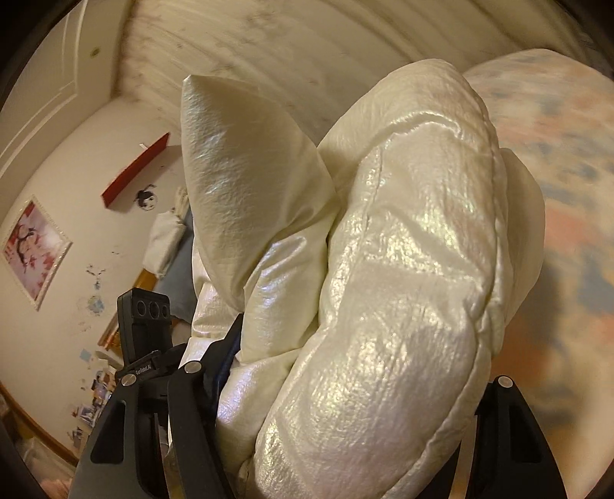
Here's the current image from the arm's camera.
### depth from camera for pixel (x=307, y=123)
Pixel (x=307, y=123) sits about 1.43 m away.

